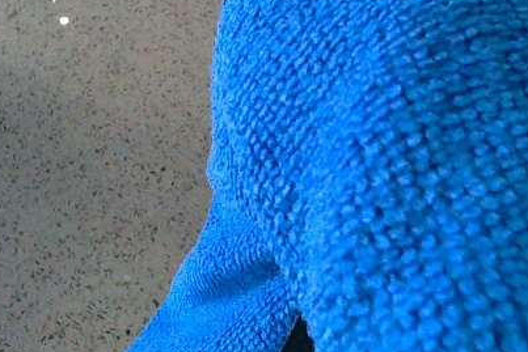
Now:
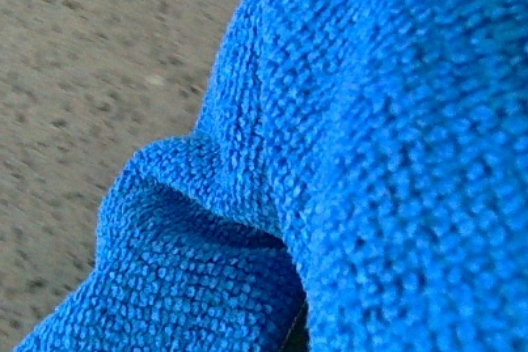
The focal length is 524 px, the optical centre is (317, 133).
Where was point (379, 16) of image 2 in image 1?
moved
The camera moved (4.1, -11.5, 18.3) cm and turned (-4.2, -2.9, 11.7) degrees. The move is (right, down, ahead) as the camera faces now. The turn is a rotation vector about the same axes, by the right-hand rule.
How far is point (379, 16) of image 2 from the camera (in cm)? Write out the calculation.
In image 1: it moved, so can't triangulate
Depth ≈ 6.3 cm
